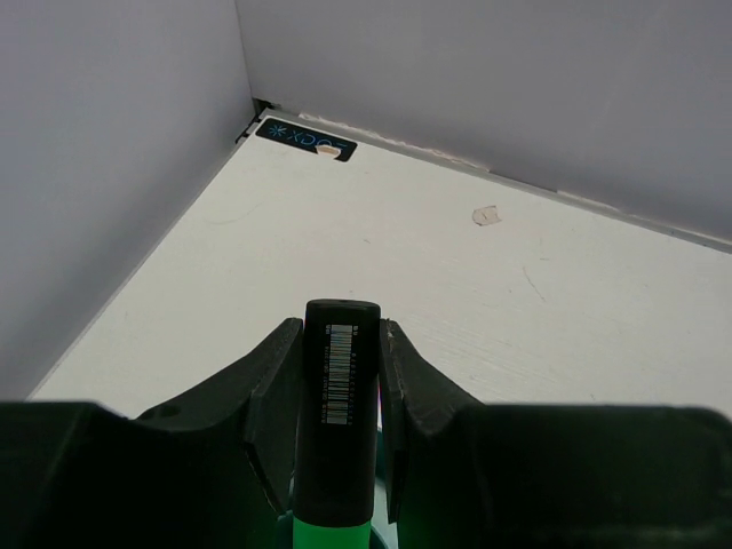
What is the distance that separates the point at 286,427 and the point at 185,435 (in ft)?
0.200

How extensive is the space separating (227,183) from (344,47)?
0.598 feet

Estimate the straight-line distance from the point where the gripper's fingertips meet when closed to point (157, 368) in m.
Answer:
0.244

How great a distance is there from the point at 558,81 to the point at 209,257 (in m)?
0.351

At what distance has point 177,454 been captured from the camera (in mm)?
47

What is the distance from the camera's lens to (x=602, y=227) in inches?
17.40

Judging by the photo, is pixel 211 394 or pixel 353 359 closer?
pixel 211 394

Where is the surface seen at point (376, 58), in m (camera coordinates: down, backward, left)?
(-0.221, -0.450, -0.020)

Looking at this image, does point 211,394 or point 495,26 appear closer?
point 211,394

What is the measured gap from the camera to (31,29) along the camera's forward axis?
10.95 inches

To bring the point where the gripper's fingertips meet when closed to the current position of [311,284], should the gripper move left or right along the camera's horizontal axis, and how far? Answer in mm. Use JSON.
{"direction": "left", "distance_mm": 34}

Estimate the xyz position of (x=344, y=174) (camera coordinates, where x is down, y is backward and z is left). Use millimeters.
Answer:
(-109, -468, 13)

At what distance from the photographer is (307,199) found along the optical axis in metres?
0.444

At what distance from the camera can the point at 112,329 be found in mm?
354

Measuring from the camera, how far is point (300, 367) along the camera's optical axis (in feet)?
0.413

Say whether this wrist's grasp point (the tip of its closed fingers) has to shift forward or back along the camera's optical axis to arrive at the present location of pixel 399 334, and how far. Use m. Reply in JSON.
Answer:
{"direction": "back", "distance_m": 0.023}

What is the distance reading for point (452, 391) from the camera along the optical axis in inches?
3.40

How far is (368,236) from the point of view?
1.382ft

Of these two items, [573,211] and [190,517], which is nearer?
[190,517]

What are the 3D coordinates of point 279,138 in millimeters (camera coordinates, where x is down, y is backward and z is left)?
(-154, -494, 85)

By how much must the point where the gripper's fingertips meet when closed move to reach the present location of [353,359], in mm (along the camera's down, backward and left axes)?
(8, 11, -4)

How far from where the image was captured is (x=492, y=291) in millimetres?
392

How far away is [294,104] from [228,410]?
0.515m

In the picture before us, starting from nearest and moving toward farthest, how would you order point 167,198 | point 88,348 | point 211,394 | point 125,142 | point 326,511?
point 211,394 → point 326,511 → point 88,348 → point 125,142 → point 167,198

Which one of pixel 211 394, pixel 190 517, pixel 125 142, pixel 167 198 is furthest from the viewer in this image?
pixel 167 198

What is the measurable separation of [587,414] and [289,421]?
0.289 ft

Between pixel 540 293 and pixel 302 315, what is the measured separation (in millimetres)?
208
